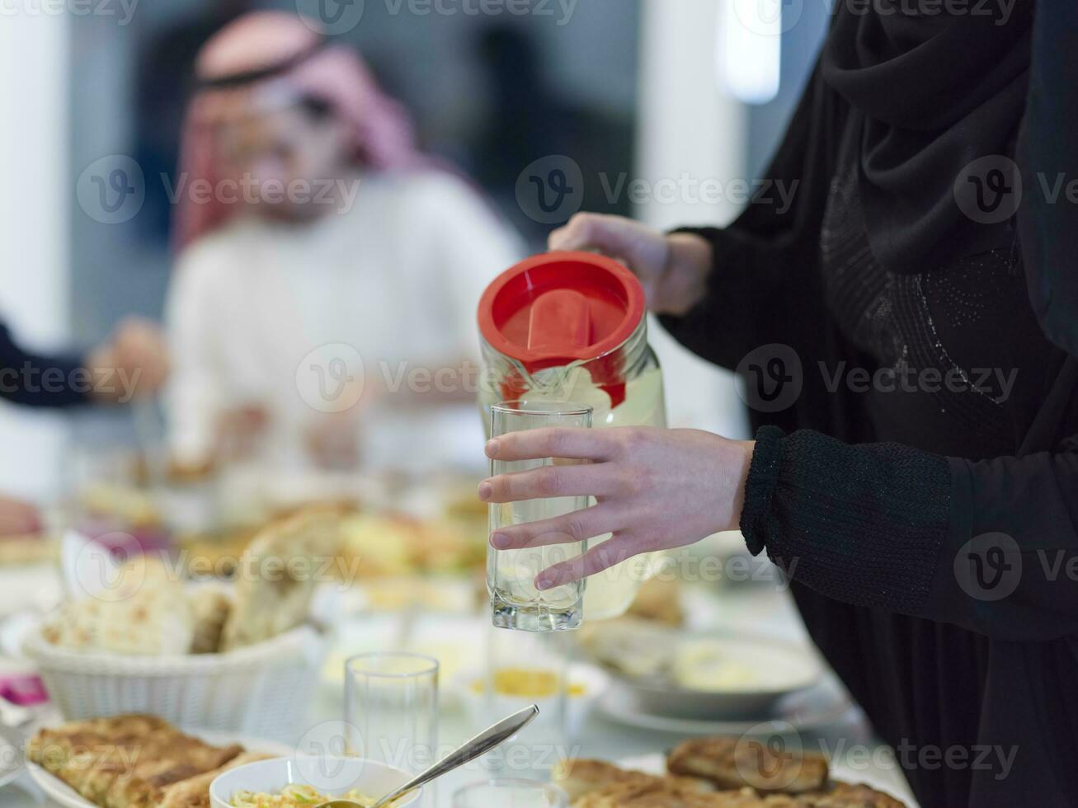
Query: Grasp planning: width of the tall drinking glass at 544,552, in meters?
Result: 0.056
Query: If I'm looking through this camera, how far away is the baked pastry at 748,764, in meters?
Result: 1.120
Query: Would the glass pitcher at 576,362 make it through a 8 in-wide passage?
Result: yes
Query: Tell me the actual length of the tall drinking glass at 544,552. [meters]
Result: 0.133
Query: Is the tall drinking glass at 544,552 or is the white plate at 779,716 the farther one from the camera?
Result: white plate
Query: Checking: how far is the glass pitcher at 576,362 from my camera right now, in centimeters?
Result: 100.0
